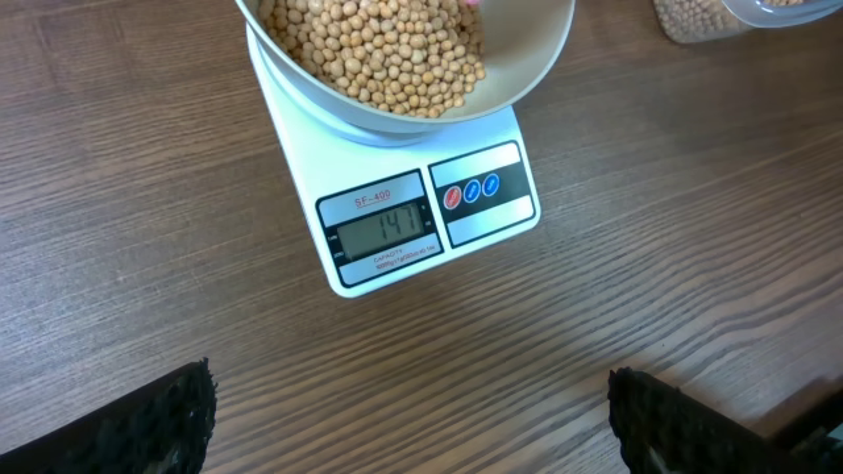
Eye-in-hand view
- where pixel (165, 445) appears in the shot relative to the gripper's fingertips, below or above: below
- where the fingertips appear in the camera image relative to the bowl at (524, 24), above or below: below
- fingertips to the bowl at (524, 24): right: 6 cm, up: 7 cm, forward: 19 cm
